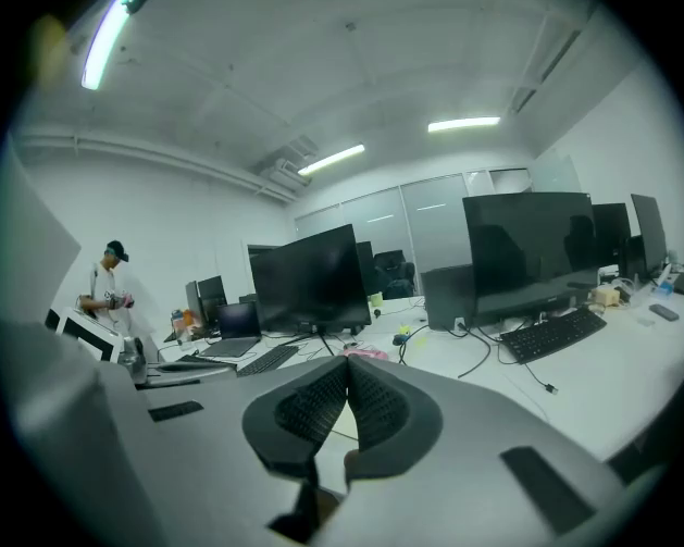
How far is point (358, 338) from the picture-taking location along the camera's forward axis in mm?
715

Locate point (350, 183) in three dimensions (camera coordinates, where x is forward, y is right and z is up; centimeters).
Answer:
(321.2, 17.5, 189.9)

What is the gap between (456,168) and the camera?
7.830 feet

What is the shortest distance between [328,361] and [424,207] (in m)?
3.286

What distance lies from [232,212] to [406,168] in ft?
11.117

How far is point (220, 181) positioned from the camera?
94.92 inches

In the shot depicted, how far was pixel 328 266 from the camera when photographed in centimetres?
61.8

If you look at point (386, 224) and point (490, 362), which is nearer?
point (490, 362)

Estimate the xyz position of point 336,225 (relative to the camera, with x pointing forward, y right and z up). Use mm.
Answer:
(3428, -118, 1017)

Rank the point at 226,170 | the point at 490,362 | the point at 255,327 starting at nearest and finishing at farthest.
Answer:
1. the point at 490,362
2. the point at 255,327
3. the point at 226,170

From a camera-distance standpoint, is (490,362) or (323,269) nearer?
(490,362)

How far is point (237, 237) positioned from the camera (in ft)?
8.880

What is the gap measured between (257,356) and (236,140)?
3.441 metres

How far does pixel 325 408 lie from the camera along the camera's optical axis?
0.079 meters

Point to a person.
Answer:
(108, 282)

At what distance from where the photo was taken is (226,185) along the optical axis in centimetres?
253.8

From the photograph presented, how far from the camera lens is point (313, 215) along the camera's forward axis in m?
3.629

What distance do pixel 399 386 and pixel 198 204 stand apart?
3.307 meters
